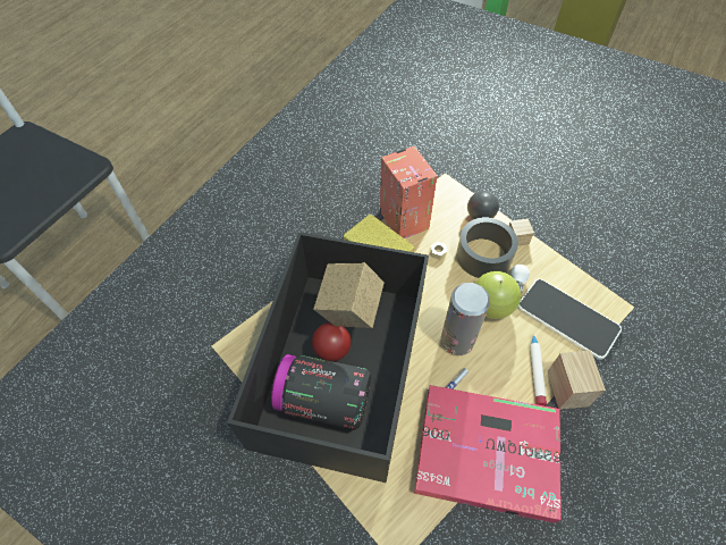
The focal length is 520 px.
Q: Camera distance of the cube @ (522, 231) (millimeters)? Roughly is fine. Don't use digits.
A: Eight hundred ninety-seven millimetres
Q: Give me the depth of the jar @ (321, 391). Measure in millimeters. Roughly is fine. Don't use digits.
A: Six hundred eighty-five millimetres
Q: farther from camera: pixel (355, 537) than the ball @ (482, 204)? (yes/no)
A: No
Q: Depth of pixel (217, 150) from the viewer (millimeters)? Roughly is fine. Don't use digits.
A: Two thousand two hundred seventy-eight millimetres
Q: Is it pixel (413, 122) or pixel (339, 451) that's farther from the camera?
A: Pixel (413, 122)
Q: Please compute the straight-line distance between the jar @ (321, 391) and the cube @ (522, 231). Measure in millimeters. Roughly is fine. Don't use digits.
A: Four hundred fifty-four millimetres
